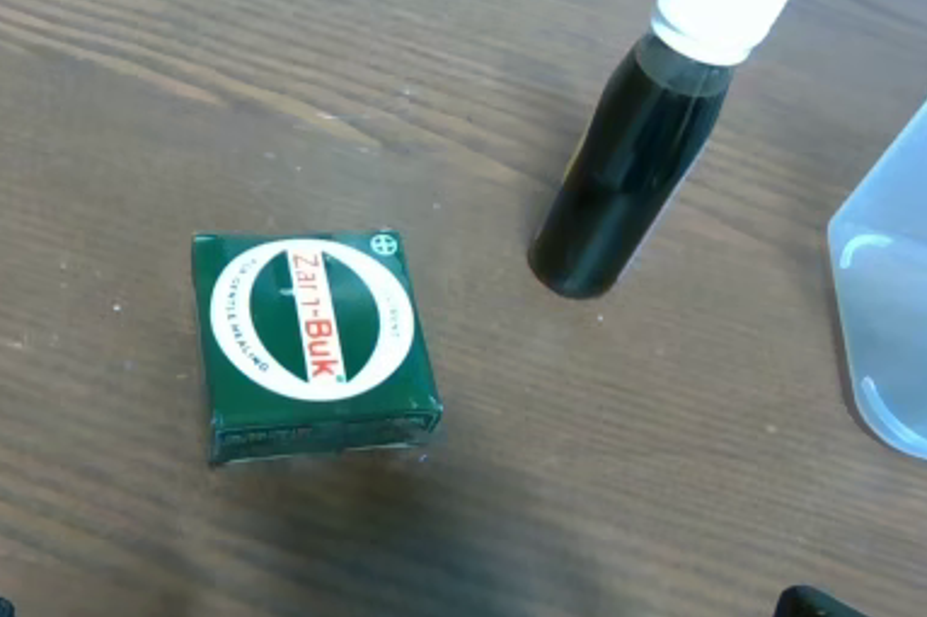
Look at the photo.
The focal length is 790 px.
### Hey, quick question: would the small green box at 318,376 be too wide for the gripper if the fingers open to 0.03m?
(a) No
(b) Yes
(b) Yes

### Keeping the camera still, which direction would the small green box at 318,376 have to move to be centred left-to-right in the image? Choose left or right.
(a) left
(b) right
(b) right

